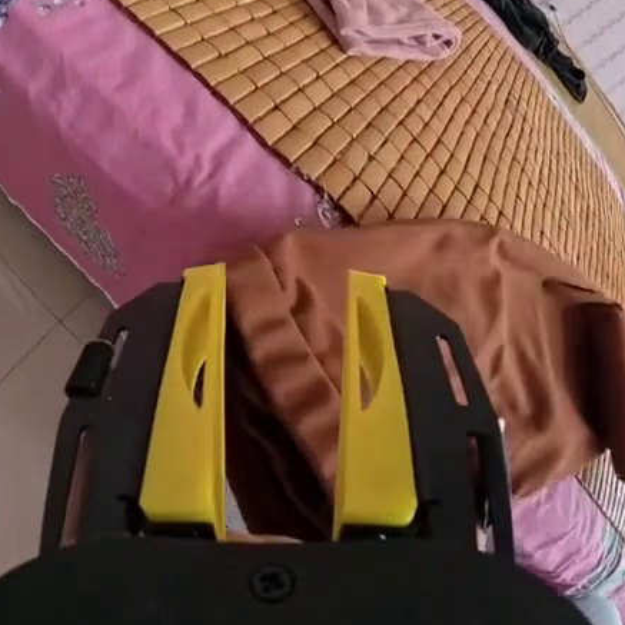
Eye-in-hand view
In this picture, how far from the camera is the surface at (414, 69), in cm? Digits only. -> 50.2
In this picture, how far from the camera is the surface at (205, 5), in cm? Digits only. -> 33.0
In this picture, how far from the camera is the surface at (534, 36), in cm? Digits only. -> 91.0
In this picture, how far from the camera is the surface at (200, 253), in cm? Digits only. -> 31.3
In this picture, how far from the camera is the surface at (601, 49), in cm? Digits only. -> 143.2
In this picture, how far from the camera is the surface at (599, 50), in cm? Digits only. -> 144.2
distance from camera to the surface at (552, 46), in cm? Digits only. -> 99.1
